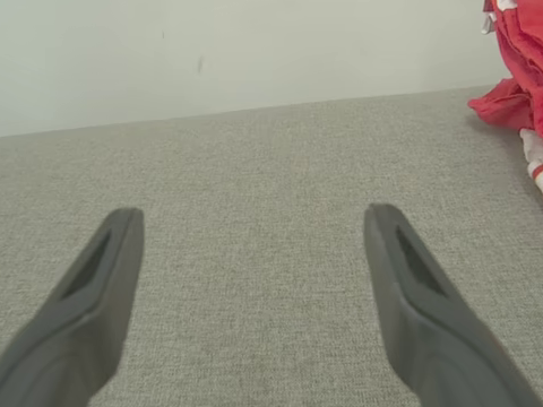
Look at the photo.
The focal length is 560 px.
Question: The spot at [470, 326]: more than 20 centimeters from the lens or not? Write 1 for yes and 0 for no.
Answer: 0

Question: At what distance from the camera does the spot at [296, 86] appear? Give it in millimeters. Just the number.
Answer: 643

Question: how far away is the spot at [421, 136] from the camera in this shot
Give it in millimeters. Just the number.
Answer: 383

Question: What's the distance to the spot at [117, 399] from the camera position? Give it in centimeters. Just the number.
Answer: 22.0

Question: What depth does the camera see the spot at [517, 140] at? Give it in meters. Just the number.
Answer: 0.359

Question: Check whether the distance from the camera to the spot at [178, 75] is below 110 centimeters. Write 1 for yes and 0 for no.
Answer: 1

